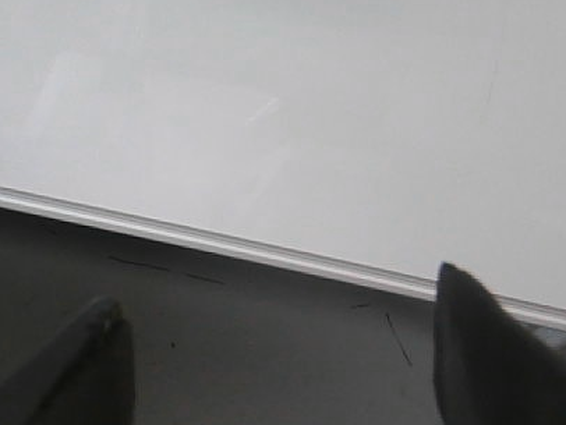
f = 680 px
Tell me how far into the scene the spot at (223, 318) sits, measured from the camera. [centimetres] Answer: 119.1 centimetres
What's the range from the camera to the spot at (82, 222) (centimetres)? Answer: 49.6 centimetres
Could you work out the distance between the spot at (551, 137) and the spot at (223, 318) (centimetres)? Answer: 85.7 centimetres
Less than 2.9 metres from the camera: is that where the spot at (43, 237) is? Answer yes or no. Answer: Yes
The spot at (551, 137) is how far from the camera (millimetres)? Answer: 404 millimetres
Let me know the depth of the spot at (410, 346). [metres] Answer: 1.197 metres
